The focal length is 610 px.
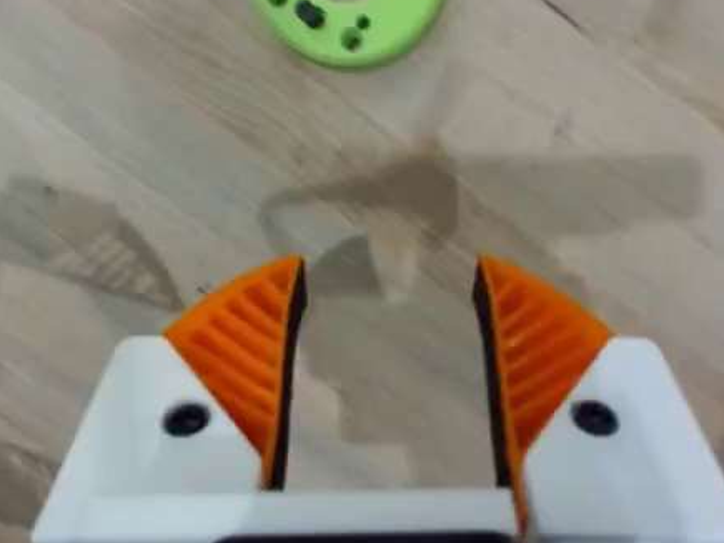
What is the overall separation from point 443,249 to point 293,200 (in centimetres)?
7.8

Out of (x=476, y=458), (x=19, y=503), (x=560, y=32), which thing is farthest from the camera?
(x=19, y=503)

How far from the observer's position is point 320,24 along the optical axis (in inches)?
10.63

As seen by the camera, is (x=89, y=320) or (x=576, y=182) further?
(x=89, y=320)

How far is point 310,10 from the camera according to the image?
26.7 cm

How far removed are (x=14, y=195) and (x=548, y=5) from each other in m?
0.278

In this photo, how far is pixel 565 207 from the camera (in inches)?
11.50

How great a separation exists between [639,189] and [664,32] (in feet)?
0.239

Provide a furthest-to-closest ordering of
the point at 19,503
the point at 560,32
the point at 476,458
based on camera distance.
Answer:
the point at 19,503 → the point at 476,458 → the point at 560,32

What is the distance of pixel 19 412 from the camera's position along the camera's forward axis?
0.327 metres

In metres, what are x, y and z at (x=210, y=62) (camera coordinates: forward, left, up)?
(0.295, 0.073, 0.101)

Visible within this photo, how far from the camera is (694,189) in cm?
28.7

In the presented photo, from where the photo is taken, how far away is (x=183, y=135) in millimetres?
301

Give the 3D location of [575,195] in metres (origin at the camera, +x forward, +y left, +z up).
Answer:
(0.291, -0.103, 0.037)

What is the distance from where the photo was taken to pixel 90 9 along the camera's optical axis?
11.63 inches

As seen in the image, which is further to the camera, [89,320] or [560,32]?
[89,320]

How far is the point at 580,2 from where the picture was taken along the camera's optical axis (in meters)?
0.280

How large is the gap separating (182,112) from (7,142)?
0.298 feet

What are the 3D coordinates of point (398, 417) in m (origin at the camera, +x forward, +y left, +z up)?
(0.311, -0.019, -0.074)

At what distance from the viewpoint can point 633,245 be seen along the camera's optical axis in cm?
29.2

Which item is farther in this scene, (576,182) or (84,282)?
(84,282)

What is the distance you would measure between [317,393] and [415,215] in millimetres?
104

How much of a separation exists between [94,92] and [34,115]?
0.109 ft
